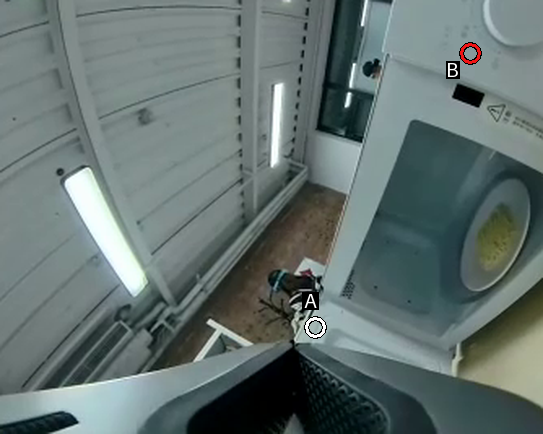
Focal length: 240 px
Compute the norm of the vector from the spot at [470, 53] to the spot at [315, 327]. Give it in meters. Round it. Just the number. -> 0.36
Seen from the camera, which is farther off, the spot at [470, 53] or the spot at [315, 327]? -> spot at [315, 327]
